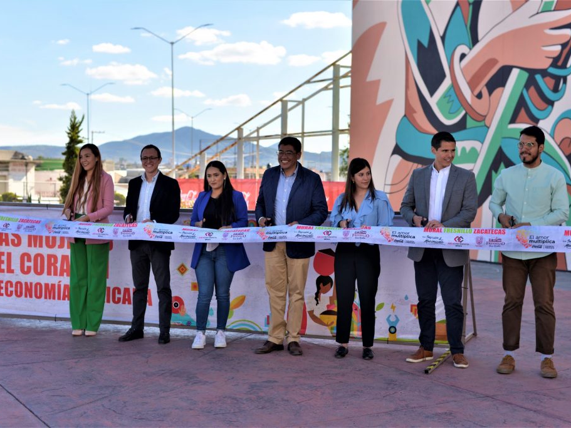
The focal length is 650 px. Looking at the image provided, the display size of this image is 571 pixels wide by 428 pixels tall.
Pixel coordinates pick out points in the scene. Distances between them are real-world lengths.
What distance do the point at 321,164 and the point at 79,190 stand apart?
78.6 feet

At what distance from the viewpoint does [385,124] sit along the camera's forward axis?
53.8 ft

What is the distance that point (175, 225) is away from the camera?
6.59m

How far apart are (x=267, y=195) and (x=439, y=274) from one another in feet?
5.91

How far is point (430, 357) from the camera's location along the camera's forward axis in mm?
6032

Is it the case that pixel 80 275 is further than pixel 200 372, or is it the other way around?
pixel 80 275

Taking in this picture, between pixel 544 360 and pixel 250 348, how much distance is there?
2751mm

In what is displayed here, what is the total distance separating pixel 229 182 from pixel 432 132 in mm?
9543

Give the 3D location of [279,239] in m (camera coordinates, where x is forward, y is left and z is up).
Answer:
(6.18, 0.06, -0.25)

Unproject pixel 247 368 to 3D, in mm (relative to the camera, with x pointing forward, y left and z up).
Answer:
(5680, 335, -1358)

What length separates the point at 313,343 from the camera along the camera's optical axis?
6.68m

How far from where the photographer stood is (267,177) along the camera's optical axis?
6.34 meters

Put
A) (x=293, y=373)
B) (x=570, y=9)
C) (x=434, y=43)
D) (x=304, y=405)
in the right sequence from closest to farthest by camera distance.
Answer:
1. (x=304, y=405)
2. (x=293, y=373)
3. (x=570, y=9)
4. (x=434, y=43)

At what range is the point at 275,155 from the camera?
6763 mm

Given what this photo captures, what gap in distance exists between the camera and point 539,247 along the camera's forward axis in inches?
214

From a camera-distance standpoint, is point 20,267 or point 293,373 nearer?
point 293,373

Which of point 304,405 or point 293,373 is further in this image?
point 293,373

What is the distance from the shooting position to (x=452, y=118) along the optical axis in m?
14.8

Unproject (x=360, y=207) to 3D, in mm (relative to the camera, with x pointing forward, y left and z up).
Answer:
(6156, -717, 66)

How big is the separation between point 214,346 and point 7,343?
2.06 meters

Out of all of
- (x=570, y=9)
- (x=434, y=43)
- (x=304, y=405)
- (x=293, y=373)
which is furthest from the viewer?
(x=434, y=43)

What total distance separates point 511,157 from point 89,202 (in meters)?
9.50

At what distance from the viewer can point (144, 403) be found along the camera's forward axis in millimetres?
4660
